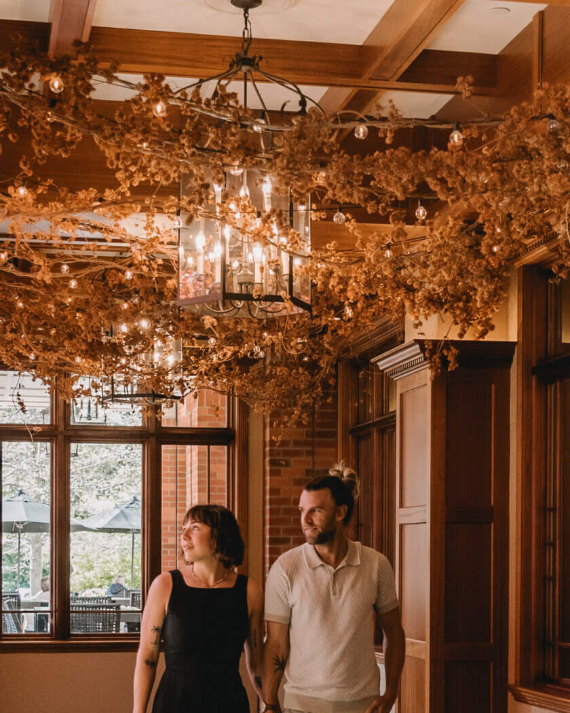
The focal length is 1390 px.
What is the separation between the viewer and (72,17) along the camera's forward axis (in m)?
5.43

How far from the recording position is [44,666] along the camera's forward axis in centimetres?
1096

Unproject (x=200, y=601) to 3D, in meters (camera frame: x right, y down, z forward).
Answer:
(-0.28, 0.83, 4.65)

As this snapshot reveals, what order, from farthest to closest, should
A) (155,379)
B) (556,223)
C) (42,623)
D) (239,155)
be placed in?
(42,623), (155,379), (556,223), (239,155)

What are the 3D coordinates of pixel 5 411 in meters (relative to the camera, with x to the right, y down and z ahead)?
(-2.26, 0.46, 11.41)

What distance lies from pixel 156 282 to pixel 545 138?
237 centimetres

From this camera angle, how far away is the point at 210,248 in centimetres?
491

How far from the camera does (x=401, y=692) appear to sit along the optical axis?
7.50m

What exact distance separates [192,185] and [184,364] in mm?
3407

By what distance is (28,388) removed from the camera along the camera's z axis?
1138 cm

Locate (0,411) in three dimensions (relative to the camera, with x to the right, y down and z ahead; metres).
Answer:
(-2.29, 0.46, 11.40)

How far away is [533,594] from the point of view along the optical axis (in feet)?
22.8

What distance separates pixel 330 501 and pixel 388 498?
16.2 feet

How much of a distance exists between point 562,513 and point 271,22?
8.95ft

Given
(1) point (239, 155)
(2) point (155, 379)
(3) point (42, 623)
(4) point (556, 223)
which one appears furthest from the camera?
(3) point (42, 623)

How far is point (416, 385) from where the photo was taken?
7.32m

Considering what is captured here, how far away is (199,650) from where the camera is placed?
4.61 metres

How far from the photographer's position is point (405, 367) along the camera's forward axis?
734cm

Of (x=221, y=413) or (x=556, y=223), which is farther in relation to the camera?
(x=221, y=413)

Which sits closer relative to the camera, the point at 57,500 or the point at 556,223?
the point at 556,223

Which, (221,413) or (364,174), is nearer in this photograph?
(364,174)

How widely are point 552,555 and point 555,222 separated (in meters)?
1.98

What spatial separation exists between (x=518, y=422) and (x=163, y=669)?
2520 millimetres
